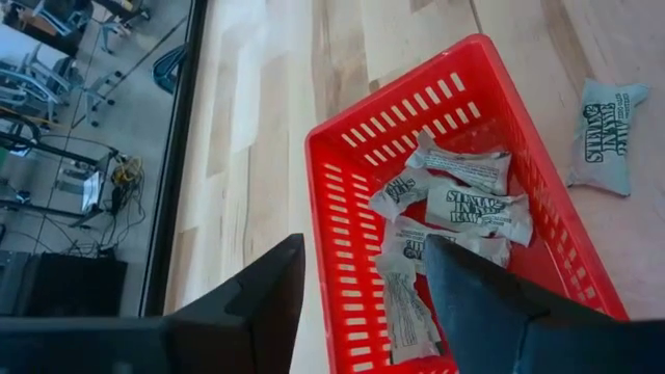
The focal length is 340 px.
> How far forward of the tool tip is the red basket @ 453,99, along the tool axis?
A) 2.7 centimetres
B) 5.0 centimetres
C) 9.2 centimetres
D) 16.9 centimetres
C
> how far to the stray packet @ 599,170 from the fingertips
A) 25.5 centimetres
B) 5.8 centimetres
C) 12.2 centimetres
C
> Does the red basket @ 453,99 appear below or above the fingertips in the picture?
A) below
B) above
B
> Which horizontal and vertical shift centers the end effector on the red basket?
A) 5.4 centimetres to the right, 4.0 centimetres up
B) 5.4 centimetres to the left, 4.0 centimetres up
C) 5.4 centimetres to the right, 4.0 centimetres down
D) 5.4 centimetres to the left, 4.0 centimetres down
A
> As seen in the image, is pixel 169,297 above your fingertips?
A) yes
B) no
B
